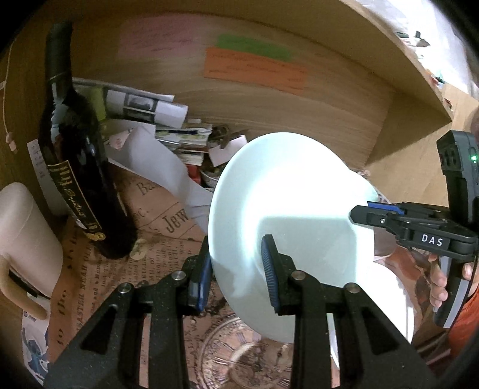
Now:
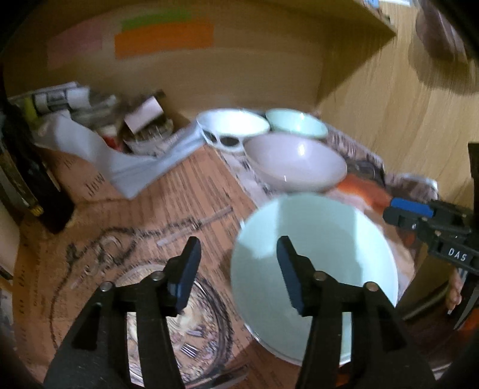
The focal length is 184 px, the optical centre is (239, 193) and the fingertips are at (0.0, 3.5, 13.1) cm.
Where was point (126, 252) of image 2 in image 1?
[220, 302]
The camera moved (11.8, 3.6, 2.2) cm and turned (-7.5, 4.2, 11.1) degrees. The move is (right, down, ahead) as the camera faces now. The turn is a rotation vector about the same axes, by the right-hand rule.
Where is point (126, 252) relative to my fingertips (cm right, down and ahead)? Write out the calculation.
Match in image 1: (220, 302)
Lens distortion: too large to triangulate
Depth by eye ≈ 17.7 cm
Right of the camera ≈ -13.2 cm
Down from the camera ≈ 7.0 cm
From the fingertips = (right, down, depth) - fingertips = (-13.2, 7.0, 17.7) - (0.0, 3.5, 13.1) = (-13.2, 3.5, 4.6) cm
Is that point where the fingertips would close? no
